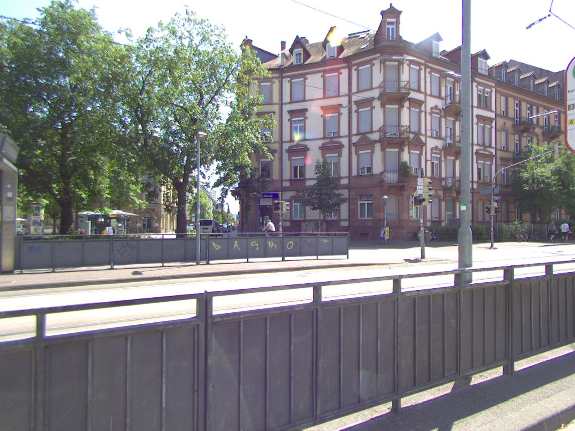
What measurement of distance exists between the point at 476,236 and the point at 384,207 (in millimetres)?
7846

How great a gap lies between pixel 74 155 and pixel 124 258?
10.6 meters

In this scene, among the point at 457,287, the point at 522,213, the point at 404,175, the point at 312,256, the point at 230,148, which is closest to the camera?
the point at 457,287

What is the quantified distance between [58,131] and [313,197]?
20326 mm

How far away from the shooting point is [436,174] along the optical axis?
32489mm

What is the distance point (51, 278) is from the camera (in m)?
8.10

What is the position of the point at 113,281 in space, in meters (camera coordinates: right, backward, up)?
(-4.23, -8.65, -1.54)

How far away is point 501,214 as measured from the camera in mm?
38095

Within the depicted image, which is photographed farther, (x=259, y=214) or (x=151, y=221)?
(x=151, y=221)

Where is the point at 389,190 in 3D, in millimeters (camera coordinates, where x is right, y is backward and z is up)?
(8742, -30250, 2009)

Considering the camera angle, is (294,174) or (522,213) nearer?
(294,174)

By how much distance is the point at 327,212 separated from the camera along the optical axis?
3336cm

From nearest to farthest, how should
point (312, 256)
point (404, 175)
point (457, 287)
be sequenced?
1. point (457, 287)
2. point (312, 256)
3. point (404, 175)

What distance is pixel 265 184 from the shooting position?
113ft

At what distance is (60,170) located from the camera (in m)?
20.1

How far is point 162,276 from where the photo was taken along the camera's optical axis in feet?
30.1

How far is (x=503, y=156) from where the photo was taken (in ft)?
123

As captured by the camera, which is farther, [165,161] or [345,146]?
[345,146]

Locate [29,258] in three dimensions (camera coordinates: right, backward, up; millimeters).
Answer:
(-6835, -9416, -1103)

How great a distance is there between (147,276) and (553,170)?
37255 millimetres

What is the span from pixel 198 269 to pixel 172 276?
2.44ft

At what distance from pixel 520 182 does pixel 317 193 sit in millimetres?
19749

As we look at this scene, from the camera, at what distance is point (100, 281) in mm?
8458
